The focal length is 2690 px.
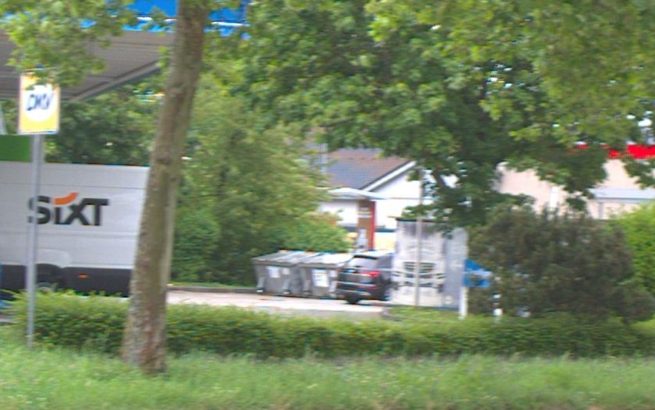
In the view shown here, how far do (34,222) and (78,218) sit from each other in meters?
0.75

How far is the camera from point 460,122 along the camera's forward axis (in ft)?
185

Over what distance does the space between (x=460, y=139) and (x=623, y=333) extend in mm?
15684

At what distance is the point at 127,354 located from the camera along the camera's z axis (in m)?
28.7

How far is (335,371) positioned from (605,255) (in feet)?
35.8

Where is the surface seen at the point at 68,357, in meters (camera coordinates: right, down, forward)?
(-2.71, 1.58, 28.04)

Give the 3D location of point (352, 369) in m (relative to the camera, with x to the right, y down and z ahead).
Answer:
(0.28, 1.83, 30.12)

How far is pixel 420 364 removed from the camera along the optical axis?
32.7 meters

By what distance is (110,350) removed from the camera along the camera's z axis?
29.8m

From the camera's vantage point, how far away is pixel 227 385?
2770cm

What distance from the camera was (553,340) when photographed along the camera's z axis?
39.7m

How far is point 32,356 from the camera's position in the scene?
27676 millimetres

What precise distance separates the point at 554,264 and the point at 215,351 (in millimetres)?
10730

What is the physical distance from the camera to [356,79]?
183 feet

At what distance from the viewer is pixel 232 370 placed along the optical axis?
28.3 m

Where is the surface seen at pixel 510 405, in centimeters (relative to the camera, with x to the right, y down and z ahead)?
(204, 222, 3009)
